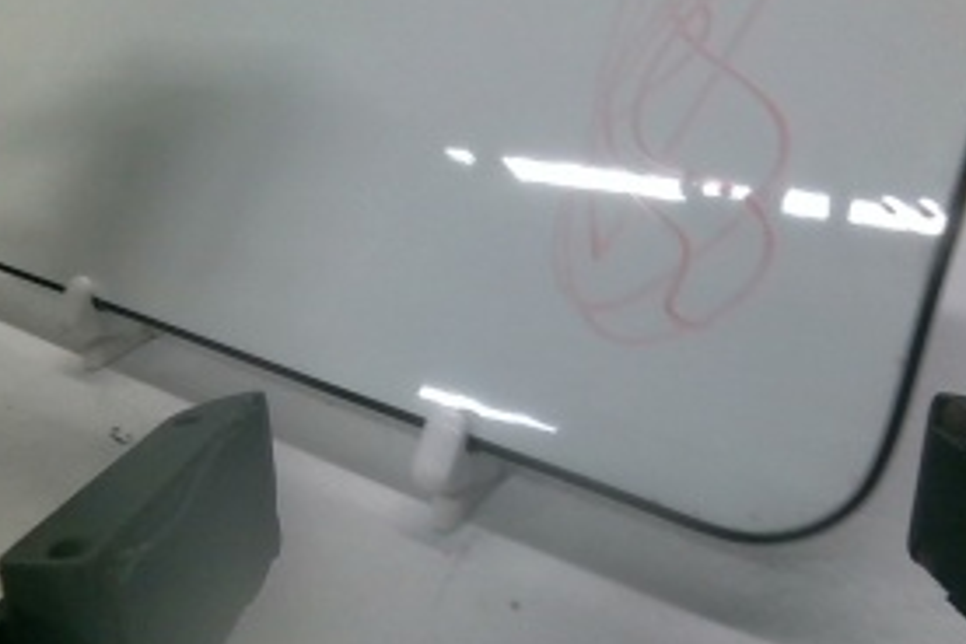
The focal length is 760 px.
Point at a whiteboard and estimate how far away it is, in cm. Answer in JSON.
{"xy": [544, 194], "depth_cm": 20.4}
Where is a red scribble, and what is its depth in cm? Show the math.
Location: (663, 260)
Edges: (594, 137), (785, 163)
Apparent size = sqrt((785 - 594)^2 + (163 - 137)^2) = 193 px
True size: about 4.9 cm
Distance = focal length * true size / apparent size = 760 * 4.9 / 193 = 19.3 cm
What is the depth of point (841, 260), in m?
0.171
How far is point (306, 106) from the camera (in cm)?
24.1
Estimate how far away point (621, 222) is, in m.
0.194
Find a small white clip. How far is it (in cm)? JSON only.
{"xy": [456, 474], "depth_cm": 20.6}
